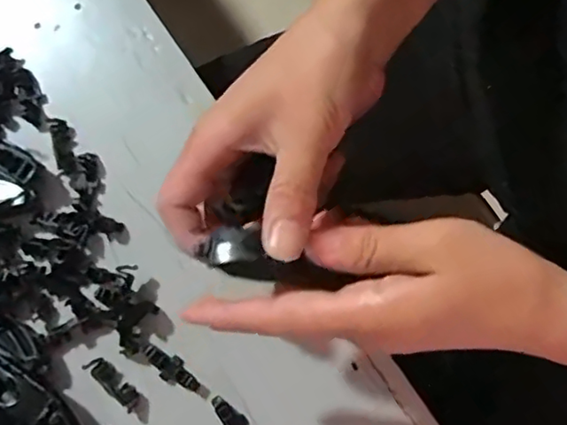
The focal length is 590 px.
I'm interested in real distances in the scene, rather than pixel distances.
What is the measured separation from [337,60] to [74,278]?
0.19m

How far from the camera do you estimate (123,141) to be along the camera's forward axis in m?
0.35

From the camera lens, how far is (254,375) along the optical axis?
319 millimetres

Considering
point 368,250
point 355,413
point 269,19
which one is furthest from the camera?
point 269,19

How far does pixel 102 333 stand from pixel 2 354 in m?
0.05

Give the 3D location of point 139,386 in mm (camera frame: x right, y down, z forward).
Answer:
(-77, 94, 323)

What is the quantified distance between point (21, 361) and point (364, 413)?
0.18 m

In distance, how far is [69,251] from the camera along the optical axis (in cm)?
33.9

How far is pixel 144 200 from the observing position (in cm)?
34.2

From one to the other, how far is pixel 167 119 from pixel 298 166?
14.2 cm

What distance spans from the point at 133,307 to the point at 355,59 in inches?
7.10

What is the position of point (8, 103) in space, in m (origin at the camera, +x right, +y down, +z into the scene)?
(-0.159, -0.063, 0.355)

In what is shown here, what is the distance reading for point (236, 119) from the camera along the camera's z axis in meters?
0.26

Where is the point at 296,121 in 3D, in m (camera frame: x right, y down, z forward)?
(0.005, -0.037, 0.240)

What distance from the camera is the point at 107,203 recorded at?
0.35 metres

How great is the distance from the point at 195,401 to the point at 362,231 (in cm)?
14.6

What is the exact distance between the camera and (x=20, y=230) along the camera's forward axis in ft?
1.11

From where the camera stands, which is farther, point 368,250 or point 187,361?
point 187,361

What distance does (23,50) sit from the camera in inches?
14.55

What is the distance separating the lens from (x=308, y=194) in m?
0.23

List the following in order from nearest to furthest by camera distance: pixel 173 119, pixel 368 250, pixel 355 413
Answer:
pixel 368 250 < pixel 355 413 < pixel 173 119

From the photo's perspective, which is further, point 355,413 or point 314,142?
point 355,413

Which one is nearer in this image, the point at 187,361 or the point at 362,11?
the point at 362,11
